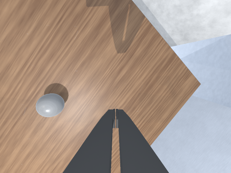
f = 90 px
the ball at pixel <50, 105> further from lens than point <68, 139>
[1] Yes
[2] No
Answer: [2]
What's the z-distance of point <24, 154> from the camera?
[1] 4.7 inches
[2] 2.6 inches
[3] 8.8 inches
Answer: [3]
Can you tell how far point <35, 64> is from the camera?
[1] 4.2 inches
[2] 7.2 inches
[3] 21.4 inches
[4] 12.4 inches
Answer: [2]
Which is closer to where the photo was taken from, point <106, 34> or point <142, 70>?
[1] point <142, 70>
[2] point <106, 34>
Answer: [2]
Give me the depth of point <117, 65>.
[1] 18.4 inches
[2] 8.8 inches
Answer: [2]
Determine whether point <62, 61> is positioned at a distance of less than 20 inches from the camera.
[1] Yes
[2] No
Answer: [1]
